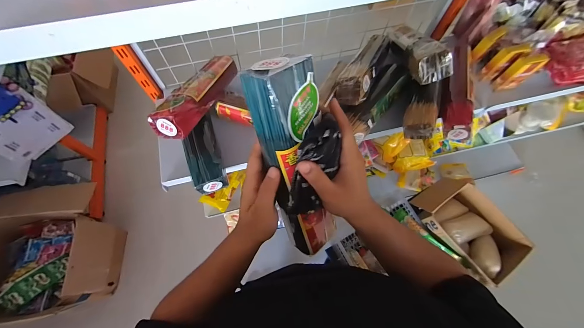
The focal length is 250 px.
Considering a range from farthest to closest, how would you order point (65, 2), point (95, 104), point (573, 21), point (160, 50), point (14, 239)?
point (95, 104), point (14, 239), point (573, 21), point (160, 50), point (65, 2)

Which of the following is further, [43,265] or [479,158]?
[479,158]

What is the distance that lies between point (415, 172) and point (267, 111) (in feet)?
4.274

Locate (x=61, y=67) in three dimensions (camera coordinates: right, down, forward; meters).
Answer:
(-1.314, -0.549, 1.426)

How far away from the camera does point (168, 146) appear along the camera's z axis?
2.032ft

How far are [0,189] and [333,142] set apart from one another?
5.902ft

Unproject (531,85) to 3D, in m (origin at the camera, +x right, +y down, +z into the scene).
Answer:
(0.702, -0.231, 0.733)

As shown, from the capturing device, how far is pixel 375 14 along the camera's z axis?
0.681 meters

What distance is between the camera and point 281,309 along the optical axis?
452 mm

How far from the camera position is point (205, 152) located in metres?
0.546

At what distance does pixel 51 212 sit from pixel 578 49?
1958mm

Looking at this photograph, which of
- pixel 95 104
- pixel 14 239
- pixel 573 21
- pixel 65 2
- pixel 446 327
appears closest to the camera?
pixel 446 327

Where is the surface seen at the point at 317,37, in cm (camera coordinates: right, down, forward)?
(7.0, -35.1, 69.1)

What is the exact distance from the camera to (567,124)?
119.1 cm

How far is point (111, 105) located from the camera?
63.40 inches

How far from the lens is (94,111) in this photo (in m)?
1.497

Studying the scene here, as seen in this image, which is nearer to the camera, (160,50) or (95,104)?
(160,50)

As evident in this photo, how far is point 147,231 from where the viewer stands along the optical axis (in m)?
2.049

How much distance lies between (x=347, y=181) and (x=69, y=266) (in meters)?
1.255

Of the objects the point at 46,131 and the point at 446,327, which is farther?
the point at 46,131

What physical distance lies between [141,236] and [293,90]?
7.422 feet

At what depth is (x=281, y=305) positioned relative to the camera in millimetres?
455

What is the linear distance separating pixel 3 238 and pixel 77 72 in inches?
34.92
